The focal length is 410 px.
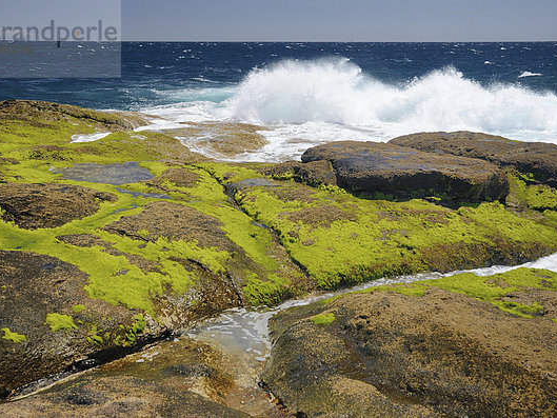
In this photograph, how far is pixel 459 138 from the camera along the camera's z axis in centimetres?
1885

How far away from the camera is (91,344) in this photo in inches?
265

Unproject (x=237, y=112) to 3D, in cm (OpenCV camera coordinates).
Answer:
(-391, -922, 3856)

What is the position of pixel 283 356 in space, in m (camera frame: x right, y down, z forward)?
(0.09, 2.51, 6.91)

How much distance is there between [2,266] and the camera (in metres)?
7.31

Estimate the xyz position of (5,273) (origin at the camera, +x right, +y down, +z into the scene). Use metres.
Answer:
(-4.84, 1.14, 7.19)

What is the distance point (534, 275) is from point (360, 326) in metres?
5.11

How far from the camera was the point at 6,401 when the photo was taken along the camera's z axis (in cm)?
566

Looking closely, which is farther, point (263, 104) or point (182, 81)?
point (182, 81)

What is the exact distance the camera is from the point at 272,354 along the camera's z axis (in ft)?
23.8

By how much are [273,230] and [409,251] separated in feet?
12.6

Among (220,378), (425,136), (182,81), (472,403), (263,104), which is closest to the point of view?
(472,403)

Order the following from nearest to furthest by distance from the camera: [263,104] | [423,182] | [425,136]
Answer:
[423,182], [425,136], [263,104]

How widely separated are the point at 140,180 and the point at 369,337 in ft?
33.5

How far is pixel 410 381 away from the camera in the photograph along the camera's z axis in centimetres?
574

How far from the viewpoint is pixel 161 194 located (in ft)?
42.3

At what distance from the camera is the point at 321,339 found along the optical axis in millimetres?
6970

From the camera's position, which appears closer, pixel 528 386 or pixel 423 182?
pixel 528 386

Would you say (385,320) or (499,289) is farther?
(499,289)

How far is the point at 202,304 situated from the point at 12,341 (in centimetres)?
342

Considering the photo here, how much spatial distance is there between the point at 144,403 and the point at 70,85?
61.5 metres

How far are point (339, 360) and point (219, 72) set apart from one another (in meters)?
79.0

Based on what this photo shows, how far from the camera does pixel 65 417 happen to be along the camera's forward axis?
4.59 meters
